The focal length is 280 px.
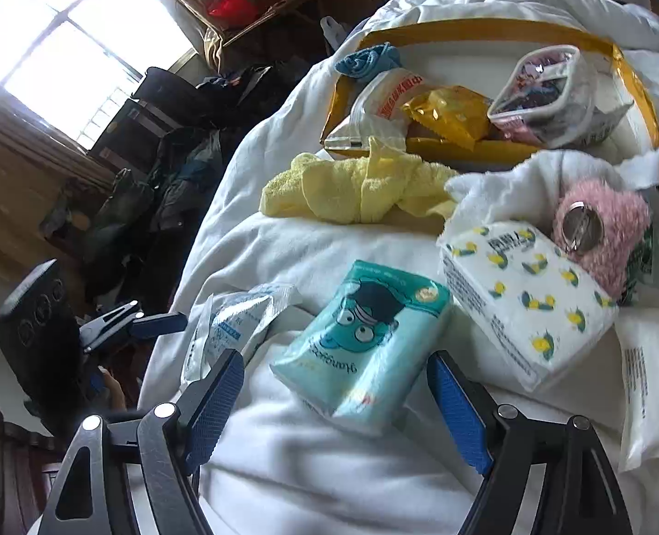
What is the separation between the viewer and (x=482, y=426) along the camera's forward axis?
64mm

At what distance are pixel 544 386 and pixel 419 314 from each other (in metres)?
0.06

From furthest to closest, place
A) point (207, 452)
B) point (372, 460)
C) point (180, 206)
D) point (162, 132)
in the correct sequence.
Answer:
1. point (162, 132)
2. point (180, 206)
3. point (372, 460)
4. point (207, 452)

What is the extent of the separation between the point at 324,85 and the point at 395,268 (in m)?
0.27

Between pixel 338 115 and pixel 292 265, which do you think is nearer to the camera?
pixel 292 265

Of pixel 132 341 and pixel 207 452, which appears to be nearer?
pixel 207 452

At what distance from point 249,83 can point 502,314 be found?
1721 mm

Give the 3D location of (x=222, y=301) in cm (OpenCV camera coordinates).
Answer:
(-7.2, 2.2, 18.1)

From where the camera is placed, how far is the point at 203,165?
1.13 metres

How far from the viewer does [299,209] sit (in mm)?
203

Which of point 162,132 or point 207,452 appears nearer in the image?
point 207,452

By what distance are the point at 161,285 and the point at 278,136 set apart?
1.15 meters

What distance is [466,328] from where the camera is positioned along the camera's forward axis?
4.39 inches

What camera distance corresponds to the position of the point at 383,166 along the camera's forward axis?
0.530ft

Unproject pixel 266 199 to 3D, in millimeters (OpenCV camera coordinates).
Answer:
(-51, -56, 223)

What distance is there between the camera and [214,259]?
24.3 cm

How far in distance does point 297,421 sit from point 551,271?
12.7cm

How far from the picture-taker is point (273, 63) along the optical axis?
1.80 m

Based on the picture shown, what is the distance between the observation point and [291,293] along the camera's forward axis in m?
0.17

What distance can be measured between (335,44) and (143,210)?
1508mm

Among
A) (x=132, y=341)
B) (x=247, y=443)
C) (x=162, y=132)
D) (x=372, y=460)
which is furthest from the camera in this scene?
(x=162, y=132)

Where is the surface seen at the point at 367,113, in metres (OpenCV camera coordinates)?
(0.027, -0.115, 0.189)

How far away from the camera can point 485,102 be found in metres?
0.16
